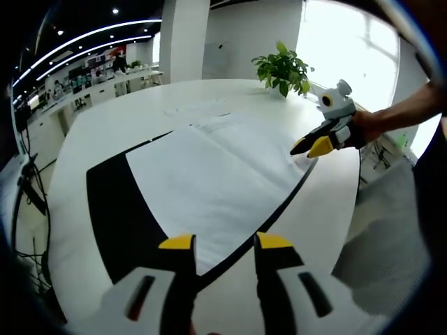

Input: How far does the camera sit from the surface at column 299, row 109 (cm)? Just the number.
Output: 69.4
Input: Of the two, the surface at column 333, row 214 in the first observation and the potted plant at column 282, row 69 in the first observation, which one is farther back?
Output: potted plant at column 282, row 69 in the first observation
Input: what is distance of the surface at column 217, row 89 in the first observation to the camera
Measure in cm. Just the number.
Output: 79.7
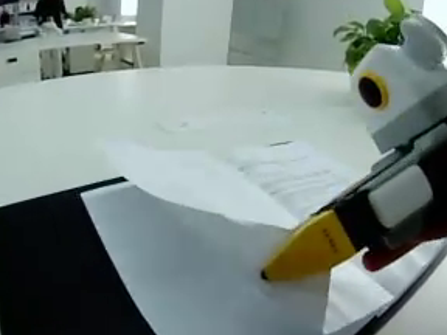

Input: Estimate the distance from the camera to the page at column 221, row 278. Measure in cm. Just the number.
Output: 25.9
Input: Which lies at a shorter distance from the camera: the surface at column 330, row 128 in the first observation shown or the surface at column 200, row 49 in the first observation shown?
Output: surface at column 330, row 128 in the first observation shown
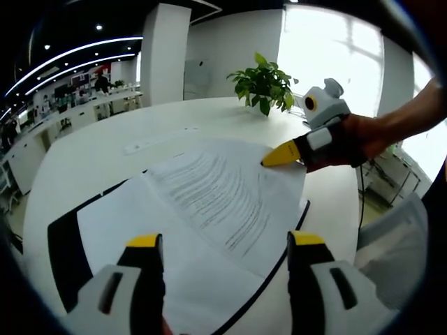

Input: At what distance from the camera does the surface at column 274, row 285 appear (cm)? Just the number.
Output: 13.7
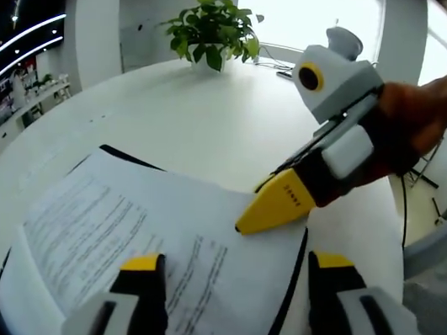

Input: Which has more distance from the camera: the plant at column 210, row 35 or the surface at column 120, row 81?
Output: surface at column 120, row 81
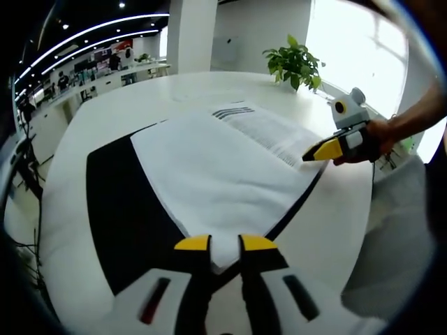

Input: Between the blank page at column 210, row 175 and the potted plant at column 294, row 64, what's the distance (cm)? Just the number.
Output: 86.3
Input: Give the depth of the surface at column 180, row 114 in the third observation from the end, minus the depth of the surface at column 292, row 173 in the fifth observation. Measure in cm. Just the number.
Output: 49.5
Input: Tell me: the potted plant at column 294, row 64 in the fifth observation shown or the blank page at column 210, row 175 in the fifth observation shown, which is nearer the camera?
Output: blank page
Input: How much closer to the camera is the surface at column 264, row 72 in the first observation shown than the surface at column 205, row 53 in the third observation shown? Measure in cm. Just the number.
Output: 173.9
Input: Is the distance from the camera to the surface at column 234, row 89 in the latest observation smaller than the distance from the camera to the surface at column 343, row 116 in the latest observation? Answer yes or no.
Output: No
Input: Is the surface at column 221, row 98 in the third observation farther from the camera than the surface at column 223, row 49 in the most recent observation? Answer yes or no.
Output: No
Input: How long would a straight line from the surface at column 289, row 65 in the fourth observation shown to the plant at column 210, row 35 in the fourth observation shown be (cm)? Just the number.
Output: 95.1
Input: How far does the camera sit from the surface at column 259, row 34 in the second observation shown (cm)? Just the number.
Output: 341.1
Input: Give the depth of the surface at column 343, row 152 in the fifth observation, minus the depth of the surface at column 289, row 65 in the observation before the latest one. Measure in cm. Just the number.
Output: -100.5
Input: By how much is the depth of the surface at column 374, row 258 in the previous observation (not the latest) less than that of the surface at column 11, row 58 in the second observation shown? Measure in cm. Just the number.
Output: 169.2
